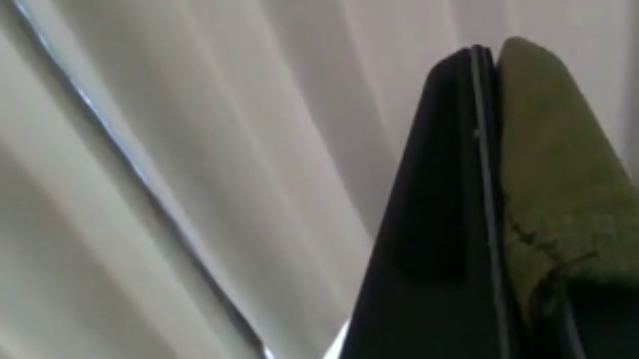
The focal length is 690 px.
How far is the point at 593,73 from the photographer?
879mm

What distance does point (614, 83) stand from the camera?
879 millimetres

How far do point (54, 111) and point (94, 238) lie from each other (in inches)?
10.32

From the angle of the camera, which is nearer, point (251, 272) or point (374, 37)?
point (374, 37)

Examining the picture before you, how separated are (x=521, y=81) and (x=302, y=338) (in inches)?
42.22

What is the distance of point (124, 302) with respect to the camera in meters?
1.04

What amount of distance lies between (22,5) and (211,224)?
35.5cm

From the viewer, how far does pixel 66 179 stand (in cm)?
81.9

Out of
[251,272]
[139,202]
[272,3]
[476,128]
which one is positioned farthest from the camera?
[251,272]

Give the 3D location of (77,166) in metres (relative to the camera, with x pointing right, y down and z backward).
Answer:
(-0.243, -0.017, -0.772)

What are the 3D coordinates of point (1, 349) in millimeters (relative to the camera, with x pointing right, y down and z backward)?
(-386, 205, -971)

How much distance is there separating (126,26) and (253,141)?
0.744 feet

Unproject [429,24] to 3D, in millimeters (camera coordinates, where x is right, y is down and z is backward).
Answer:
(120, -170, -741)

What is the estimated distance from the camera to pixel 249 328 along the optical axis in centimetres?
107.3

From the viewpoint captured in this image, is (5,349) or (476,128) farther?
(5,349)

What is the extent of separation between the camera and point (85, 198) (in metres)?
0.83

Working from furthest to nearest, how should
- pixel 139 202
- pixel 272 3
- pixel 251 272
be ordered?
pixel 251 272
pixel 139 202
pixel 272 3

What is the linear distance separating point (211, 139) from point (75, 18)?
233 mm

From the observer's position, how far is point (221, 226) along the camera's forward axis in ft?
2.97

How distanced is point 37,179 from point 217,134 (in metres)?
0.20

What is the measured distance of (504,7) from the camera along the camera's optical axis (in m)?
0.81

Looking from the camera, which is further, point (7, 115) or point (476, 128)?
point (7, 115)

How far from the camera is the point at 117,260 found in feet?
3.16
